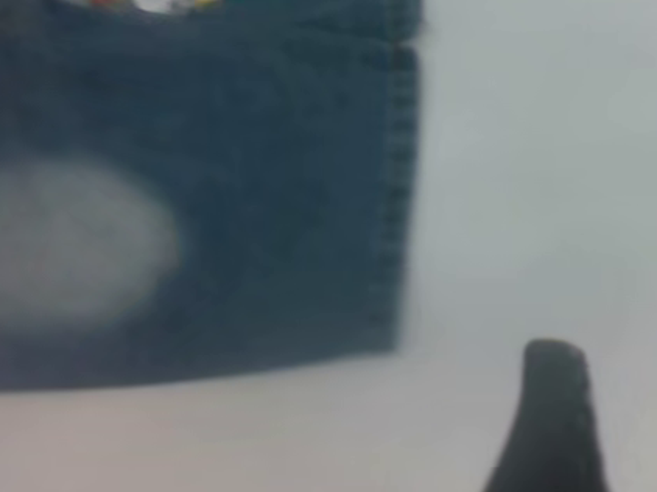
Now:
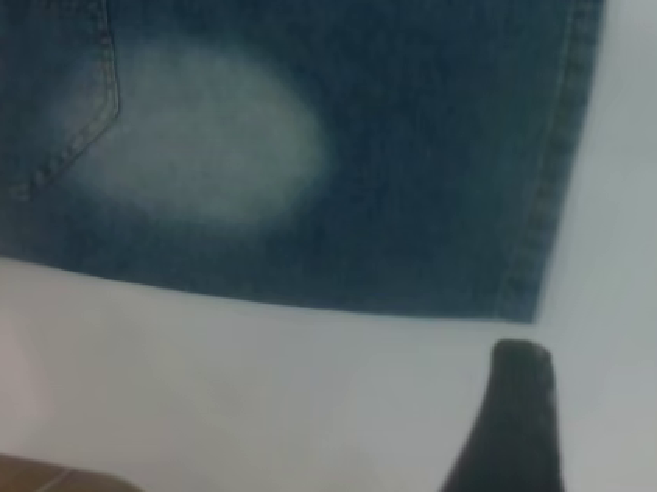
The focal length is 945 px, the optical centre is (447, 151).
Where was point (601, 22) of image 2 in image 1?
[419, 87]
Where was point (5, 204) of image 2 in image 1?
out of view
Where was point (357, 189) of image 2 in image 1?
[213, 262]
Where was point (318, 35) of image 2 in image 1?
[162, 136]
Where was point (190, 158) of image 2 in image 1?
[45, 265]
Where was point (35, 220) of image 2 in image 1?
out of view
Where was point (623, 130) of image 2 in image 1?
[451, 170]
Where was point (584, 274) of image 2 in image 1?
[435, 298]
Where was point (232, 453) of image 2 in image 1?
out of view
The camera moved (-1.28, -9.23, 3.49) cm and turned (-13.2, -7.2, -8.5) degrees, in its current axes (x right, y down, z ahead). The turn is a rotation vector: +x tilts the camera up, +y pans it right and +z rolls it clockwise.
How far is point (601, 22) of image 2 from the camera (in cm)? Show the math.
Match in image 1: (419, 87)
Lens distortion: small
With the camera's turn undone = (419, 87) rotated by (13.2, 7.2, 8.5) degrees = (567, -134)
Disparity in y = -134 − 22 = -156 px
Pixels from centre = -134 − 151 = -285 px
Depth = (focal length × move down − pixels from centre × move ahead) ÷ disparity = (945 × (-9.23) − (-285) × 3.49) ÷ (-156) = (-8722.35 − (-994.65)) ÷ (-156) = -7727.7 ÷ (-156) = 49.5 cm
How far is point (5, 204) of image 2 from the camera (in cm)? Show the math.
Match in image 1: out of view, so can't triangulate
Depth by eye ≈ 51.5 cm
